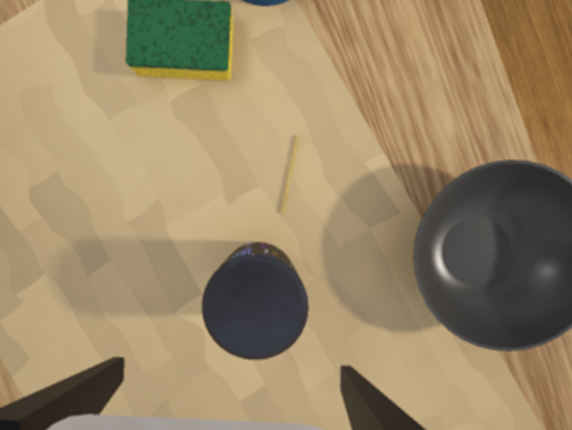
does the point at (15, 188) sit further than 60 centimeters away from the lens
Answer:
No
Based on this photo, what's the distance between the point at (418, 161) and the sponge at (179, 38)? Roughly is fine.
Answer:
26 centimeters
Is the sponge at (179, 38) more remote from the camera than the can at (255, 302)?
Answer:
Yes
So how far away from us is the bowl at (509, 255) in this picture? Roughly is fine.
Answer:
34 centimeters
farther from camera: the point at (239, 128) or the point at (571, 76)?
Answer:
The point at (571, 76)
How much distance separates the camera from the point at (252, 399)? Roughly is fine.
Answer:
33 centimeters
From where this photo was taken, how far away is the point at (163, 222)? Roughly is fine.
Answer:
32 centimeters
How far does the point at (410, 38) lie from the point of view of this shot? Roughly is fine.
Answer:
34 centimeters
